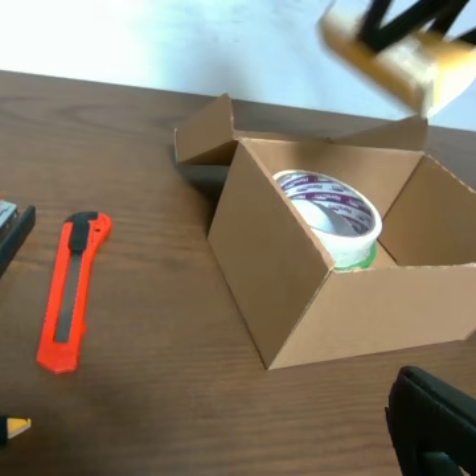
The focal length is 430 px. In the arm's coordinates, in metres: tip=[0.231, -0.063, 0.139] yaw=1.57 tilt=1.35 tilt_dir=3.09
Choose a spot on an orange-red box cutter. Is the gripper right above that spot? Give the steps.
Orange-red box cutter: pixel (86, 229)
Going straight down, the gripper lands: below the image
Offset right in the image ~ -0.051 m
Offset up in the image ~ 0.214 m
Image right, in the arm's axes = (cos(yaw), sin(yaw)) = (cos(1.57), sin(1.57)) = (0.001, 1.000)
Image up, in the arm's axes = (-sin(yaw), cos(yaw)) = (-1.000, 0.001)
Move = offset right * image right + offset up * image up = -0.051 * (0.001, 1.000) + 0.214 * (-1.000, 0.001) = (-0.214, -0.051) m
New position = tip + move = (0.231, -0.063) + (-0.214, -0.051) = (0.017, -0.114) m
Distance to move = sqrt((-0.214)**2 + (-0.051)**2) = 0.220 m
Lined up (within 0.02 m)? 0.220 >= 0.02, so no
